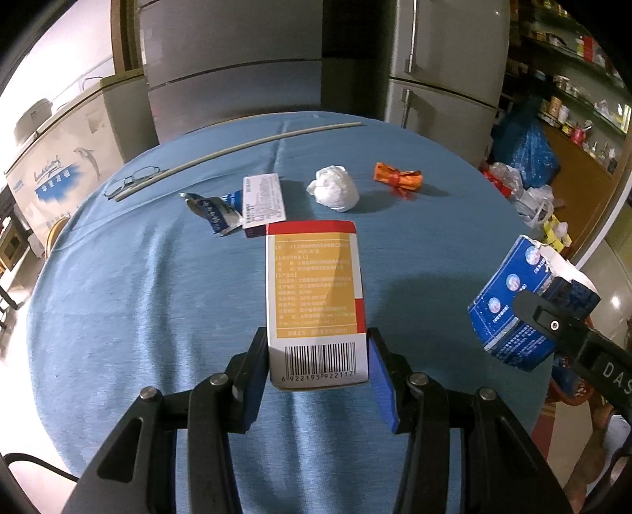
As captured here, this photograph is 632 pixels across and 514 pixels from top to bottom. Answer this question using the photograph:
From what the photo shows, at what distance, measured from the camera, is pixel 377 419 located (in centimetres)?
14.0

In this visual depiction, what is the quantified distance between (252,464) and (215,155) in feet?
1.53

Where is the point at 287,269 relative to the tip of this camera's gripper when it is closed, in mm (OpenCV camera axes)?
(-13, -35, -19)

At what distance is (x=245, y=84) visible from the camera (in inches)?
21.85

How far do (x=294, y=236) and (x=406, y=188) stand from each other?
255 mm

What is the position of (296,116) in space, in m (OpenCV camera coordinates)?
(-0.052, -0.422, 0.565)

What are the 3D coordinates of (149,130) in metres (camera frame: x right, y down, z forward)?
(-0.773, -0.656, 0.793)

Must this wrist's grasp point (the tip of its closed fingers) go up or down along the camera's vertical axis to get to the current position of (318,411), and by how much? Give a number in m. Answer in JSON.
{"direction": "down", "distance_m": 0.060}

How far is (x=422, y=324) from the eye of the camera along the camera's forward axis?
0.19 m

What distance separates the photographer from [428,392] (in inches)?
2.72

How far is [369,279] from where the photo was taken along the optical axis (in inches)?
8.50

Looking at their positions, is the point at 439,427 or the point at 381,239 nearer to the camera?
the point at 439,427

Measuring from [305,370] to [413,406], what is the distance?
0.05 meters

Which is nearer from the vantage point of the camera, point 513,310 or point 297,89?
point 513,310

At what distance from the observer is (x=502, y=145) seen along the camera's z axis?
92.2 centimetres

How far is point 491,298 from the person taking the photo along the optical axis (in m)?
0.14

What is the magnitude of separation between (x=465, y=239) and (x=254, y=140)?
0.42 meters

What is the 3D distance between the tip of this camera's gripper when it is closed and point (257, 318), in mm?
76

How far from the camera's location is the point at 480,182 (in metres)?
0.36

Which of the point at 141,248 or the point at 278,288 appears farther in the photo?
the point at 141,248

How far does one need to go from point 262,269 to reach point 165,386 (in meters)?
0.14

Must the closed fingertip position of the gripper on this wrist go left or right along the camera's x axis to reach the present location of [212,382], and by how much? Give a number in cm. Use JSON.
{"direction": "left", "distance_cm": 3.5}

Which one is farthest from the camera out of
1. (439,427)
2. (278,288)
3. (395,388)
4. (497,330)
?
(497,330)

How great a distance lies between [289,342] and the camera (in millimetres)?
103

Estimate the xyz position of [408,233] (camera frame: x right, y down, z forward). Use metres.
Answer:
(0.104, -0.042, 0.257)

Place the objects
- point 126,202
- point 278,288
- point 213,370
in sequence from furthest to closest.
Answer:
point 126,202, point 213,370, point 278,288

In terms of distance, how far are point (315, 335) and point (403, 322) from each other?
11.1 cm
